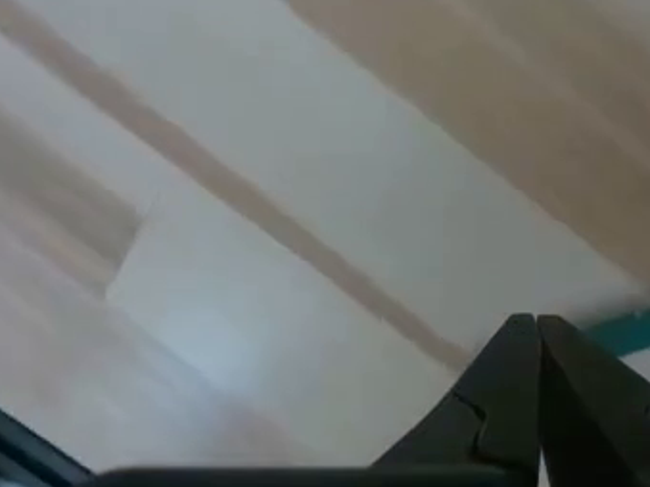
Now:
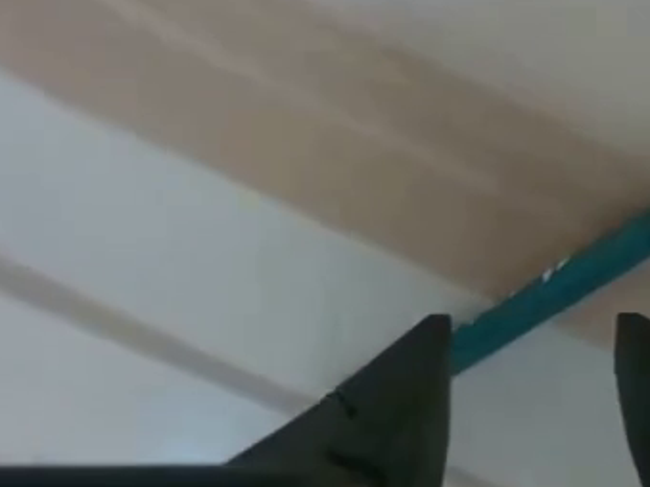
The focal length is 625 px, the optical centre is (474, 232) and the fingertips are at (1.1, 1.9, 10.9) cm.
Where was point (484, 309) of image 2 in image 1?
[649, 307]
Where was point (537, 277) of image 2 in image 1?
out of view
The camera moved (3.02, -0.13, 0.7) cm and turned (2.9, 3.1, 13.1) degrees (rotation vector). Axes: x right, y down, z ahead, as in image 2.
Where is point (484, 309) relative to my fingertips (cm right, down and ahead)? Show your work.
In image 1: (649, 307)
Lens distortion: small
Without the rotation = (649, 307) rotated by (-2.9, -3.1, -13.1) degrees = (630, 300)
Disparity in x = 630 - 484 = 146 px
Pixels from centre = 630 - 474 = 156 px
Depth = (focal length * move right - pixels from centre * move ahead) / disparity = (625 * 3.02 - 156 * 0.7) / 146 = (1887.5 - 109.2) / 146 = 1778.3 / 146 = 12.2 cm
Right of the camera = (x - centre x) * depth / focal length = (484 - 474) * 12.2 / 625 = 0.2 cm
Down from the camera = (y - centre y) * depth / focal length = (309 - 232) * 12.2 / 625 = 1.5 cm
Offset = (right, down, depth) - fingertips = (0.2, 1.5, 12.2) - (1.1, 1.9, 10.9) = (-0.9, -0.4, 1.3) cm
Would closing now pinch that exact spot? maybe
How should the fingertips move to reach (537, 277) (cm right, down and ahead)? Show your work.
In image 1: out of view, so can't triangulate
Estimated depth: about 12.0 cm
Right of the camera = (x - centre x) * depth / focal length = (537 - 474) * 12.0 / 625 = 1.2 cm
Down from the camera = (y - centre y) * depth / focal length = (277 - 232) * 12.0 / 625 = 0.9 cm
Offset = (right, down, depth) - fingertips = (1.2, 0.9, 12.0) - (1.1, 1.9, 10.9) = (0.1, -1.0, 1.1) cm
Would closing now pinch that exact spot? maybe
